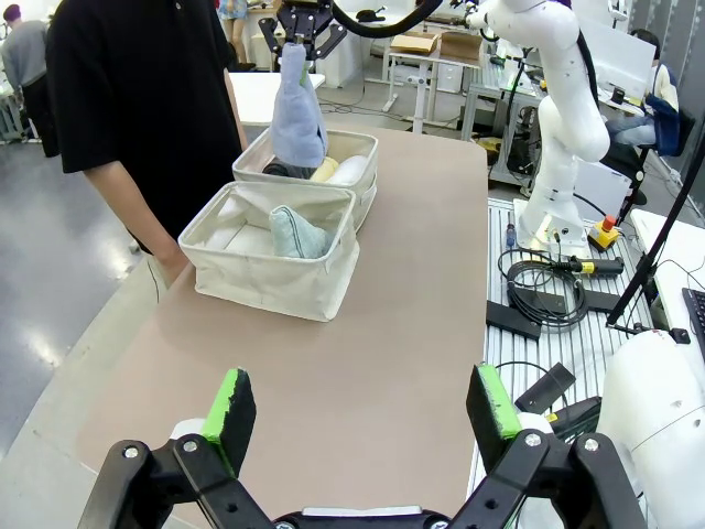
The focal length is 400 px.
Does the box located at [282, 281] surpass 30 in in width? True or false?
false
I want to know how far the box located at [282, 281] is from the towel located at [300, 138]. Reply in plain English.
Straight line: 8.9 in.
